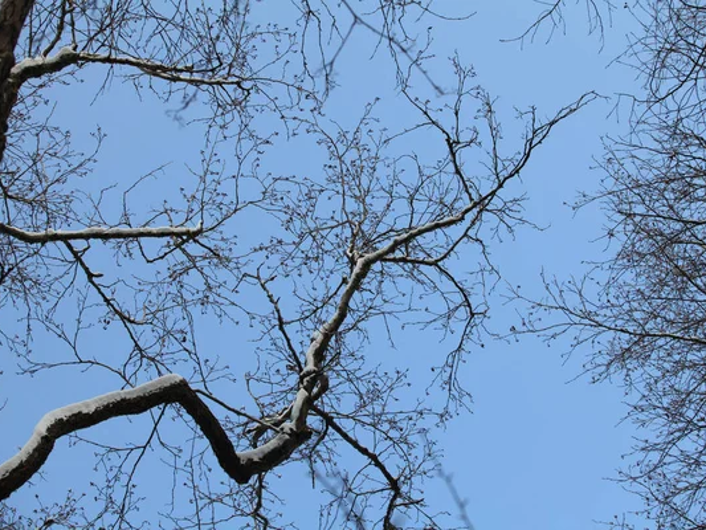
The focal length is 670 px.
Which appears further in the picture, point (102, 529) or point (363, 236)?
point (363, 236)

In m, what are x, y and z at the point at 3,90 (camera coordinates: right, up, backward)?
(-1.88, 0.94, -3.67)

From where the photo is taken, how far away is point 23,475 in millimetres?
3809

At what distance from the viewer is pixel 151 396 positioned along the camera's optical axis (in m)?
4.32

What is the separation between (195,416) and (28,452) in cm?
103

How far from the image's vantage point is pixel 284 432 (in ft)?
16.8

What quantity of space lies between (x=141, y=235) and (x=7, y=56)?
2.41 m

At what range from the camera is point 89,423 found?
4131mm

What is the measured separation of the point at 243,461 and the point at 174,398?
723 mm

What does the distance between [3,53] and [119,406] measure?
213 centimetres

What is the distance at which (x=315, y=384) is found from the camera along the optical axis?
5.61 meters

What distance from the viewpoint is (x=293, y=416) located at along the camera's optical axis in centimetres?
531

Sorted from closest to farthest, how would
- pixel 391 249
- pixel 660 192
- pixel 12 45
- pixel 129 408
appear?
pixel 12 45
pixel 129 408
pixel 660 192
pixel 391 249

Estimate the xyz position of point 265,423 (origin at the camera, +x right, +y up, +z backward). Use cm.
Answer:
(-63, -115, -489)

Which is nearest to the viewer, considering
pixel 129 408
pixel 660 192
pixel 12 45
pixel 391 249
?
pixel 12 45

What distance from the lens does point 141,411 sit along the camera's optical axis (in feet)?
14.3

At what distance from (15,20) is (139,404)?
7.64 ft

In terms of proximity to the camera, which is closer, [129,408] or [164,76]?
[129,408]

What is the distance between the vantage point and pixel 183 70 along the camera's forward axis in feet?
18.8

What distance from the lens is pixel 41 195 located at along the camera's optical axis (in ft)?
20.3

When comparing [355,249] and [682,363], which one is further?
[355,249]

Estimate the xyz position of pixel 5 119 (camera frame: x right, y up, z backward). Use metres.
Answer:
(-1.89, 0.79, -3.72)

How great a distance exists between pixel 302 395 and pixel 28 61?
3.12m
